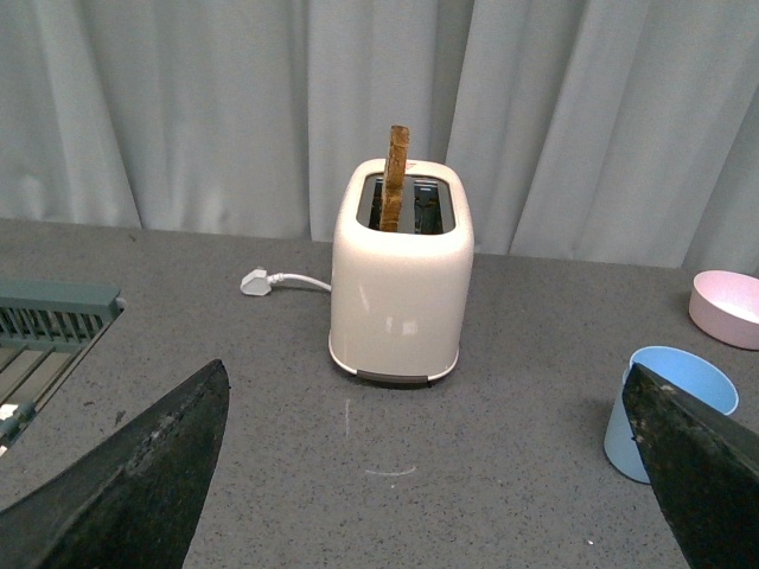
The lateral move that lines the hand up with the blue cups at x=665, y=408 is 4.2 centimeters to the right.
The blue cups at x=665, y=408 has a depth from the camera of 8.6 centimeters.
